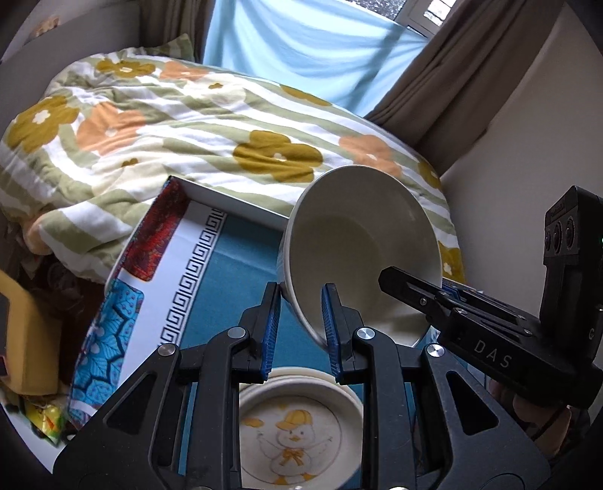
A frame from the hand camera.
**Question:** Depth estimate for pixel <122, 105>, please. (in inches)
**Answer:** 21.4 in

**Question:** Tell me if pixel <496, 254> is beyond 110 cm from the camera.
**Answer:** No

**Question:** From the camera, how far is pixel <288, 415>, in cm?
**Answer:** 20.4 cm

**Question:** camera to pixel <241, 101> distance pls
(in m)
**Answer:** 0.769 m

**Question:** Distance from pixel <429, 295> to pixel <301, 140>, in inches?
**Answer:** 29.5 in

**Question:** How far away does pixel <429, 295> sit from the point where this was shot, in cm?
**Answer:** 11.0 cm

